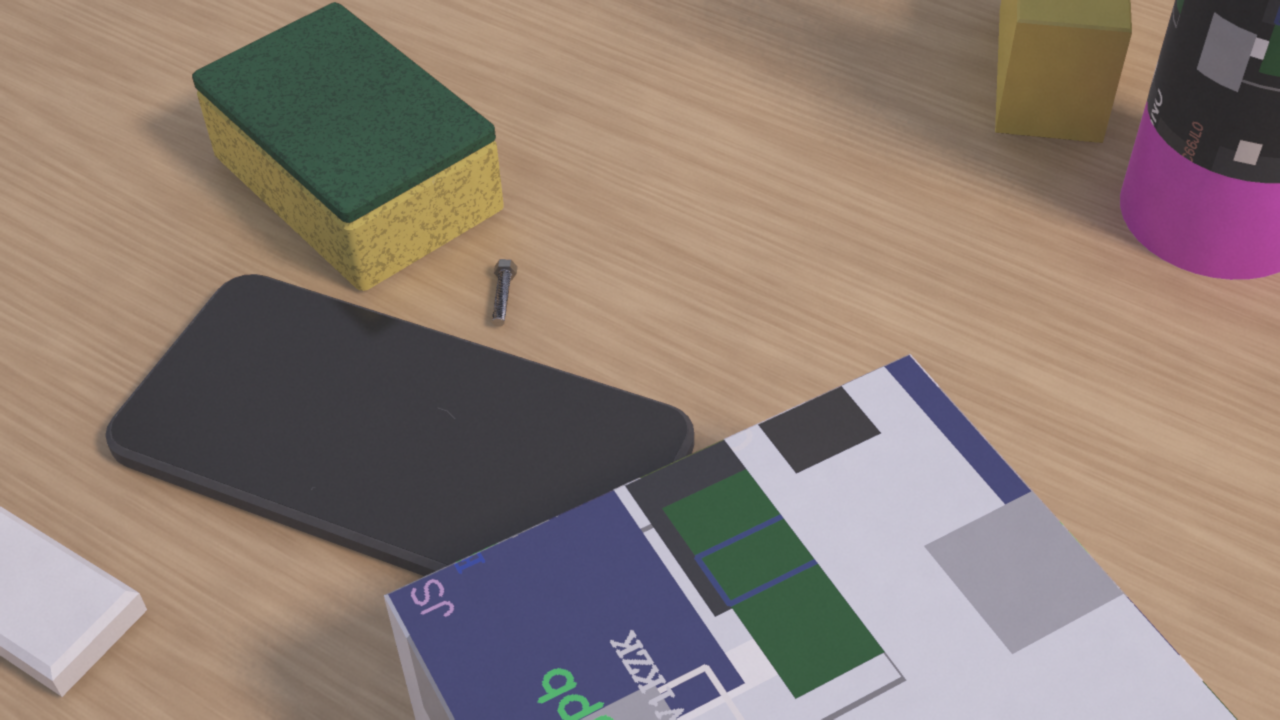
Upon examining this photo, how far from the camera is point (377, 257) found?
48.4 centimetres

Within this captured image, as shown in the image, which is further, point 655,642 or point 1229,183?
point 1229,183

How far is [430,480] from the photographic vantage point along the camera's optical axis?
1.422 ft

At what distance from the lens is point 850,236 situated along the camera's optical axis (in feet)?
1.652

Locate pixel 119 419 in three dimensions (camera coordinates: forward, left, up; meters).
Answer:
(0.449, 0.147, -0.017)

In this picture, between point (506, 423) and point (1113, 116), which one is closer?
point (506, 423)

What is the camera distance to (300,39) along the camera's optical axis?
0.516 meters

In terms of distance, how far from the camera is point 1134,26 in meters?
0.570

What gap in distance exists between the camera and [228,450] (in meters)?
0.441

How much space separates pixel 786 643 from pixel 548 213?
0.702 ft

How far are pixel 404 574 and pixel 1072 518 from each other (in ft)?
0.591

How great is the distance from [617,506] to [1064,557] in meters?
0.099

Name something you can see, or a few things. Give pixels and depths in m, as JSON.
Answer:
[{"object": "phone", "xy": [380, 427], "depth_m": 0.446}, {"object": "sponge", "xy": [351, 143], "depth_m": 0.482}]

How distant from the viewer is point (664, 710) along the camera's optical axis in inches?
12.91

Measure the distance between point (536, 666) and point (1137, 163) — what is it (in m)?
0.265

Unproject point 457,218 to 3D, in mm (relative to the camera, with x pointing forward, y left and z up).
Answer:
(499, 57, 44)

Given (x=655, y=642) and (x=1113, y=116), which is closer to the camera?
(x=655, y=642)

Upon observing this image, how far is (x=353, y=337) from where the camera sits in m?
0.468
